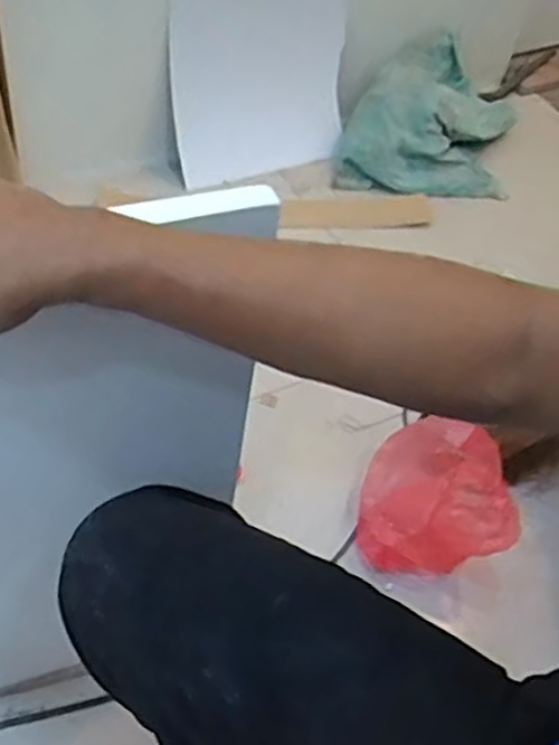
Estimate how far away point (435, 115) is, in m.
1.482
